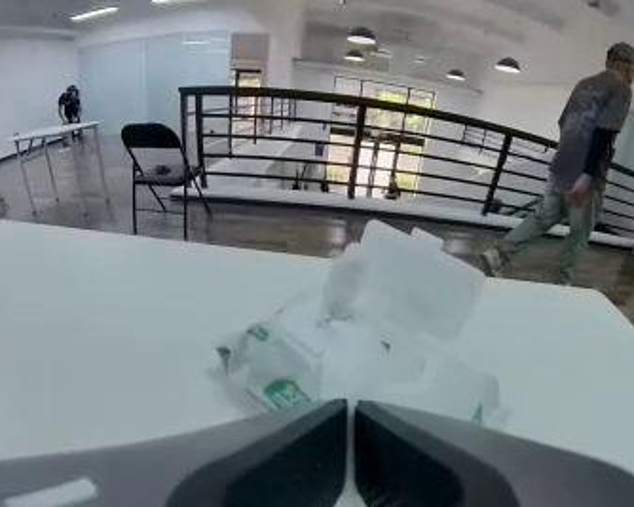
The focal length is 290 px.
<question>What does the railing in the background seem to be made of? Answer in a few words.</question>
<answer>Dark painted metal</answer>
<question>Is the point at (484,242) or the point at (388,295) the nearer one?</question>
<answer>the point at (388,295)</answer>
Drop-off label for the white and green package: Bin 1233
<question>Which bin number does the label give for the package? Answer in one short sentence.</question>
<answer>The label says the package goes in bin 1233.</answer>
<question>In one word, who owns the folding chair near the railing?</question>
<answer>Unknown</answer>
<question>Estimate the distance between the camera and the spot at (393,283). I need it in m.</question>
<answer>around 0.175 m</answer>
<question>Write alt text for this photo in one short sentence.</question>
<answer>A gripper points at a crumpled white and green package on a white table while a person walks past a railing.</answer>
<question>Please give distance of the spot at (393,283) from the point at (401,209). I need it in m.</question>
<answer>around 2.528 m</answer>
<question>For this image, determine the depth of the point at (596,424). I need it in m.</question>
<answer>around 0.155 m</answer>
